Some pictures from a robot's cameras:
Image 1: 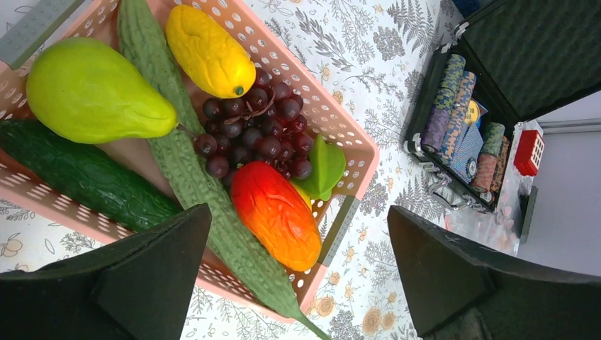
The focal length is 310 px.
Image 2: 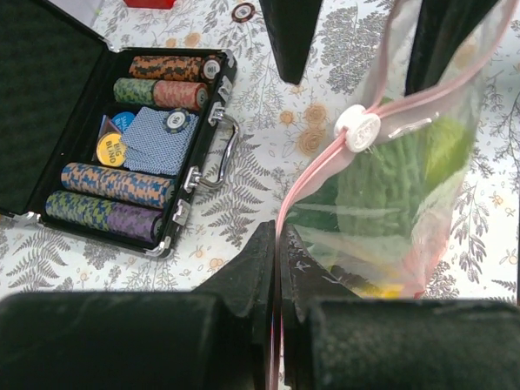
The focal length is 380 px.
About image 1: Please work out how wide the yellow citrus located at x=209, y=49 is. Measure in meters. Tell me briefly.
roughly 0.047 meters
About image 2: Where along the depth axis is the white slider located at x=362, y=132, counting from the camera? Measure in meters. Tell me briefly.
About 0.135 meters.
